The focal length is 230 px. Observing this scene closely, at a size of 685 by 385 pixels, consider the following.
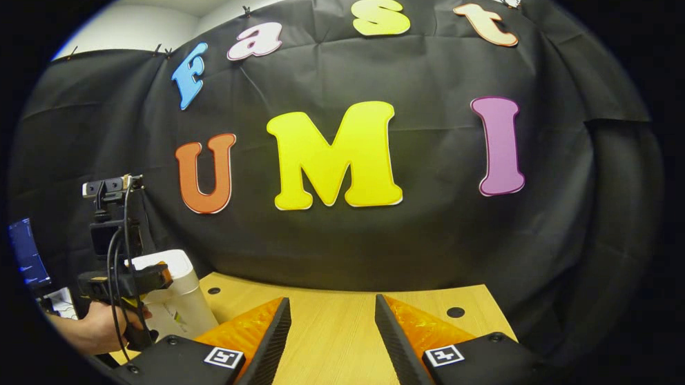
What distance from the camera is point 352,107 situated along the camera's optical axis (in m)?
0.571

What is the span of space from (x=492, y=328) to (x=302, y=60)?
1.089m

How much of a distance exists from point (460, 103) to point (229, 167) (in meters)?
0.738

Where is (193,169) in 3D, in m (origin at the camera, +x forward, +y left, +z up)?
(0.693, 0.560, 0.105)

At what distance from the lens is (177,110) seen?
2.274ft

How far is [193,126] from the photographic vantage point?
680mm

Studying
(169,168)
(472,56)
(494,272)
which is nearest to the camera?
(472,56)

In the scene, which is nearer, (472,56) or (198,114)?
(472,56)

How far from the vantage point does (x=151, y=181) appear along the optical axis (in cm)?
75.8

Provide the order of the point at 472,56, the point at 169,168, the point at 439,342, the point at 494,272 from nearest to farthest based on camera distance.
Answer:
the point at 439,342 < the point at 472,56 < the point at 494,272 < the point at 169,168

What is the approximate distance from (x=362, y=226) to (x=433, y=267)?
0.942 feet

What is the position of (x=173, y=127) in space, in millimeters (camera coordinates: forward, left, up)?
(705, 714, 324)

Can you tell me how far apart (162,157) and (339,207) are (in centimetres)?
82.7

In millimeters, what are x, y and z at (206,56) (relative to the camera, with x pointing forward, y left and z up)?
(637, 569, 674)

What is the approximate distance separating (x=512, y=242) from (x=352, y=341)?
23.27 inches

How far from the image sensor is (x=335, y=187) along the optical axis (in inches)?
23.87

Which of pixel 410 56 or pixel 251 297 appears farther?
pixel 251 297

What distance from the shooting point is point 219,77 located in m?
0.635

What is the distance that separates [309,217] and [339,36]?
0.683 metres

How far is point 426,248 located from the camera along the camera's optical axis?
1.993 feet

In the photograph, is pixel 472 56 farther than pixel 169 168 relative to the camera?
No

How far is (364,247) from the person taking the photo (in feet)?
2.087

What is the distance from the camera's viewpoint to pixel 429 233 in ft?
1.927
